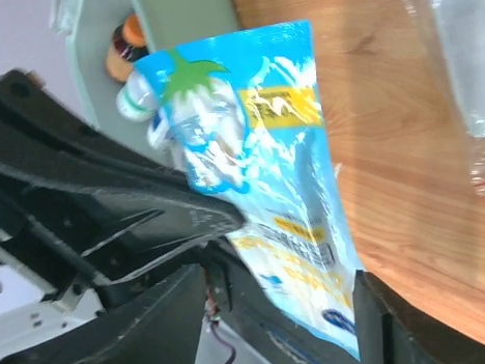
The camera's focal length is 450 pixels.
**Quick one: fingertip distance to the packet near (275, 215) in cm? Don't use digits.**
Four centimetres

